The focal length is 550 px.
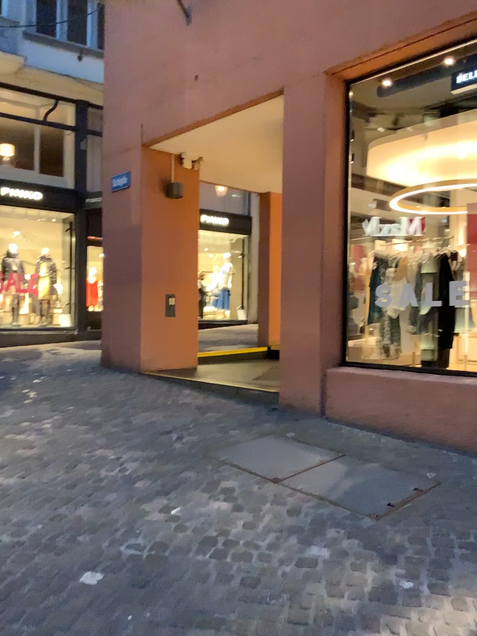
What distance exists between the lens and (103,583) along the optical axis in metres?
2.27

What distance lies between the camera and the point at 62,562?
8.03ft

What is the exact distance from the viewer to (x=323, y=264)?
4.80 metres

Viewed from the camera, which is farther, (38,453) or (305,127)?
(305,127)

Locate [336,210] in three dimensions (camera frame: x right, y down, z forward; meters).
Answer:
(0.86, -0.94, 4.81)

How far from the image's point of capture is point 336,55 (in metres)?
4.68

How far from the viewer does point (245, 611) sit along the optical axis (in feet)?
6.79

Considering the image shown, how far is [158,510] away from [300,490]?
84 centimetres

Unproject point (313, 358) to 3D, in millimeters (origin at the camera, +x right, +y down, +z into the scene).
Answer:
(663, 354, 4859)

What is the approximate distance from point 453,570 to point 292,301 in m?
2.91

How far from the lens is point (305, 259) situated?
4873 millimetres

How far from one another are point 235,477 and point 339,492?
66 centimetres

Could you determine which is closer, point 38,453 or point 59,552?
point 59,552

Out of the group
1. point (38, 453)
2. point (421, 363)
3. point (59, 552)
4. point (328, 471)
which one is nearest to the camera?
point (59, 552)

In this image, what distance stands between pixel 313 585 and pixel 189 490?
1.18 m

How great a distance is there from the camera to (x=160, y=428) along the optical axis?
4.49 meters

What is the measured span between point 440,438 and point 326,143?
8.64 feet

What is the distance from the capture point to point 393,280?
4.87 m

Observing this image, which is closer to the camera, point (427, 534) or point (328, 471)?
point (427, 534)

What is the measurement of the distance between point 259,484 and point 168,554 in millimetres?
933

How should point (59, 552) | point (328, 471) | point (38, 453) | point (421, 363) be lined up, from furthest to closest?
point (421, 363)
point (38, 453)
point (328, 471)
point (59, 552)

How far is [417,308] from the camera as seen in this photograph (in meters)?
4.75

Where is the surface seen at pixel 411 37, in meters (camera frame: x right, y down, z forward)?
(1.33, -2.16, 4.20)
